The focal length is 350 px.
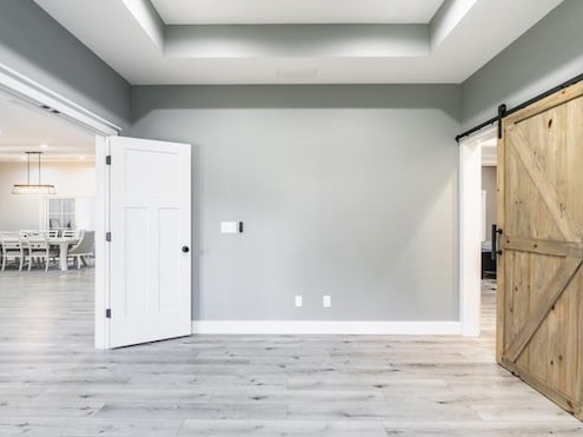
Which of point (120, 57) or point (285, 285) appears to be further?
point (285, 285)

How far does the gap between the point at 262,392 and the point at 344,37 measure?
294cm

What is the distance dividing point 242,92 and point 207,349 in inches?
102

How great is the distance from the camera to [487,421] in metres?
2.12

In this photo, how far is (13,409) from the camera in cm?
226

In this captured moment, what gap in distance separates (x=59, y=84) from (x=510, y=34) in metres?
3.43

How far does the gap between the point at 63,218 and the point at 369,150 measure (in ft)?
33.8

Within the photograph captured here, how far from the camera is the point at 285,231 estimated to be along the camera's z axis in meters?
3.70

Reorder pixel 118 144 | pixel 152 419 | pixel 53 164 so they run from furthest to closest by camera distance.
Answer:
pixel 53 164
pixel 118 144
pixel 152 419

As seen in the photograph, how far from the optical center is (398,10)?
283 centimetres

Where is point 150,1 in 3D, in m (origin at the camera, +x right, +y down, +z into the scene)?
(-1.09, -1.68, 2.70)

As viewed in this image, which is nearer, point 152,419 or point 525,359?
point 152,419

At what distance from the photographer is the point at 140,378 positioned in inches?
105

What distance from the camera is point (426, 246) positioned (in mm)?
3662

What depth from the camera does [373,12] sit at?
2857 mm

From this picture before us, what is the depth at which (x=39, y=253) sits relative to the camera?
849 cm

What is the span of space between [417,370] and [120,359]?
2.51 meters

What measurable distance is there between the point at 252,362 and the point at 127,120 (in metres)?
2.73

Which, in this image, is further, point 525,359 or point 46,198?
point 46,198

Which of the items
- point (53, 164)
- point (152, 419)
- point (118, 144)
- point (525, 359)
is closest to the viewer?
point (152, 419)

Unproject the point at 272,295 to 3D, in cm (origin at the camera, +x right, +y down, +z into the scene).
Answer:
(-20, 81, 369)

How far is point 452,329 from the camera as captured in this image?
363cm

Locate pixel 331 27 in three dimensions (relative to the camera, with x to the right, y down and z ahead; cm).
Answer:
(35, -166, 303)
